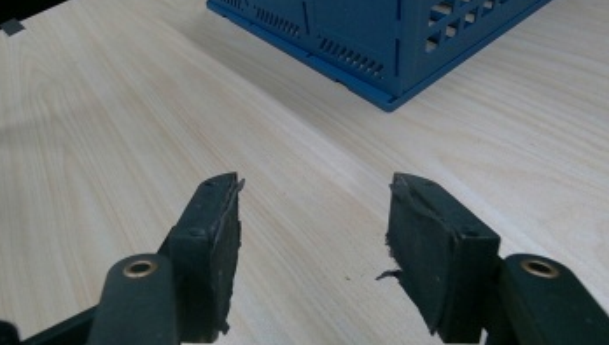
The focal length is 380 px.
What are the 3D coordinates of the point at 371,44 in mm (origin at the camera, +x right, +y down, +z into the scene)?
(40, -76, 230)

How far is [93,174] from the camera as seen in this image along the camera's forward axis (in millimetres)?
246

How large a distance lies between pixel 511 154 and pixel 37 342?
0.216 m

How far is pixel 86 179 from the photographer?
0.800 ft

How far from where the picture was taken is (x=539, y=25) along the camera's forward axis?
0.279 metres

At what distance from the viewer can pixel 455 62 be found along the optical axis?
25.8 cm

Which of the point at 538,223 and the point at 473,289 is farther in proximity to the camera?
the point at 538,223

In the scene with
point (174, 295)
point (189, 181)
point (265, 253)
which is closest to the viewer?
point (174, 295)

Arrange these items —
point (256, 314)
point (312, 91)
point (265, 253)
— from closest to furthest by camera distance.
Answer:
point (256, 314) < point (265, 253) < point (312, 91)

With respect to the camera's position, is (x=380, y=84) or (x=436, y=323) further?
(x=380, y=84)

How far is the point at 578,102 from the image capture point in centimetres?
22.5

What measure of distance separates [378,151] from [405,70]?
0.050 meters

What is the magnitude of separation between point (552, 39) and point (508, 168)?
12.6 cm

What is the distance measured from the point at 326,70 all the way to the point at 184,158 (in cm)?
11.7

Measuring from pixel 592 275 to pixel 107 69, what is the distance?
14.58 inches

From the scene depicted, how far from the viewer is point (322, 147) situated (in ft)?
0.758

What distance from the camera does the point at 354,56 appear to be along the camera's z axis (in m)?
0.250

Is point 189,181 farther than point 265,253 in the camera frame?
Yes

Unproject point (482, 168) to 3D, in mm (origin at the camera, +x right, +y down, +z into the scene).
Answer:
(92, -2, 204)

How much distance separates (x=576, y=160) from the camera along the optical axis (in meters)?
0.199

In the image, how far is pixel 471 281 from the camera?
0.073m

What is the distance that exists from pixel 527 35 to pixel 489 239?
259 millimetres

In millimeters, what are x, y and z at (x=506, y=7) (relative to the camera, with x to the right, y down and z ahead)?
(135, -110, 263)
